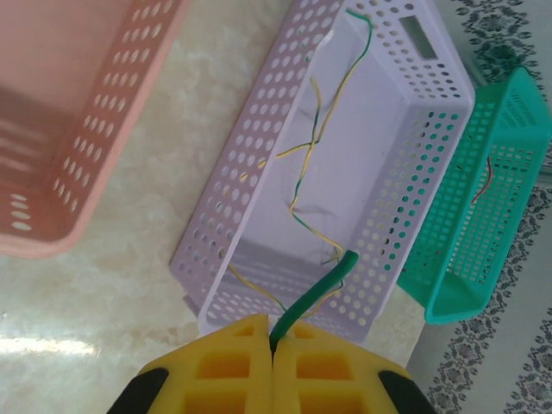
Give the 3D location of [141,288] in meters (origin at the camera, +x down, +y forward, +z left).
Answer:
(0.068, 0.294, 0.113)

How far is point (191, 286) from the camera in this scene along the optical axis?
26.3 centimetres

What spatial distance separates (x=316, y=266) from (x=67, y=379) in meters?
0.285

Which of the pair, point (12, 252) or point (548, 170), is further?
point (548, 170)

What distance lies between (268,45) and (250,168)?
12.9 cm

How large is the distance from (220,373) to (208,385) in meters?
0.015

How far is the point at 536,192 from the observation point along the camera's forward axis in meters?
0.730

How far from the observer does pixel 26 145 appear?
214mm

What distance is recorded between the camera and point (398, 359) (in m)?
0.697

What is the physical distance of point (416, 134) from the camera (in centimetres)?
44.4

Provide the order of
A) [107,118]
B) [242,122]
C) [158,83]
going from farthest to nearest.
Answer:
[242,122], [158,83], [107,118]

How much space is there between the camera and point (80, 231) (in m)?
0.173

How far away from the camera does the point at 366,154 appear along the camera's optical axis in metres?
0.435

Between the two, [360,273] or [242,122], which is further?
[360,273]

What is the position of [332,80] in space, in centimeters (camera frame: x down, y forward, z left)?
(-13.9, 36.3, -6.7)

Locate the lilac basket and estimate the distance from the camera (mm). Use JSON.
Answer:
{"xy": [251, 181], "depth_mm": 250}

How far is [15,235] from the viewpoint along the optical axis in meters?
0.157

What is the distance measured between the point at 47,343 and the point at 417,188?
0.412 metres

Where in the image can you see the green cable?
[315,297]
